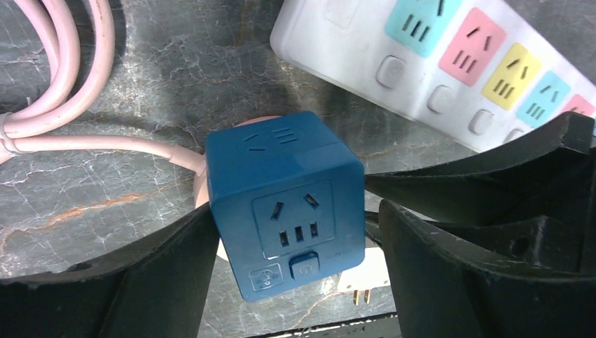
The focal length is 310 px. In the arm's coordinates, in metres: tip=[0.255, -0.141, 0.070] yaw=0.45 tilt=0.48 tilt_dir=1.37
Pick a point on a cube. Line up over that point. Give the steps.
Cube: pixel (284, 204)
Where the gripper would land: (298, 208)
Gap right in the picture ≈ -0.012 m
Gap up in the picture ≈ 0.021 m
Picture right, in the arm's axes = (cos(yaw), sin(yaw)) = (cos(0.45), sin(0.45)) = (0.900, 0.435)
Picture up, in the arm's axes = (-sin(yaw), cos(yaw)) = (-0.435, 0.900)
Move = gap right × picture right + gap up × picture up = -0.012 × (0.900, 0.435) + 0.021 × (-0.435, 0.900) = (-0.020, 0.014) m
Goal = tip + move = (0.255, -0.141) + (-0.020, 0.014) = (0.235, -0.127) m
Distance to move = √((-0.020)² + 0.014²) = 0.024 m
Lined up before the move (within 0.02 m)? 0.024 ≥ 0.02, so no
